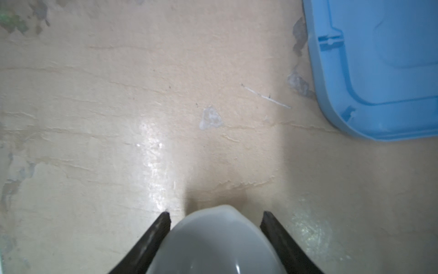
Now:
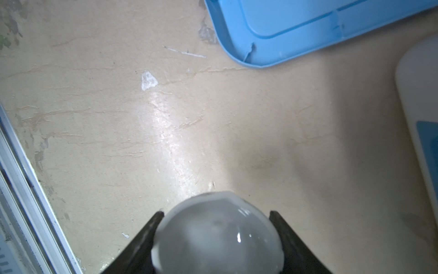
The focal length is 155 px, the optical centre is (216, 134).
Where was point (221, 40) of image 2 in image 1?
[325, 96]
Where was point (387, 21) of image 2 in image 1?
out of view
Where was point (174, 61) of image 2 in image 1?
[250, 103]
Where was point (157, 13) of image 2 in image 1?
[240, 45]
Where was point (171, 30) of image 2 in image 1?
[254, 68]
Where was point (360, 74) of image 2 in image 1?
out of view
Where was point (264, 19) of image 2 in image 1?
[371, 84]
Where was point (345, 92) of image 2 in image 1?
out of view
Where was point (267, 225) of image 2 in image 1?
moved
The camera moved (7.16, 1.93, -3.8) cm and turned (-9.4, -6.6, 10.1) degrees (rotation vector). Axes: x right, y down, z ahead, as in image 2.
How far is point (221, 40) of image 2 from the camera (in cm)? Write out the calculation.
Same point in image 1: (325, 96)
Lens distortion: small, but non-square pixels can throw off triangulation
Depth ≈ 12.5 cm
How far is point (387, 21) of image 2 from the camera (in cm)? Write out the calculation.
Same point in image 1: out of view, so can't triangulate
Depth ≈ 11.0 cm
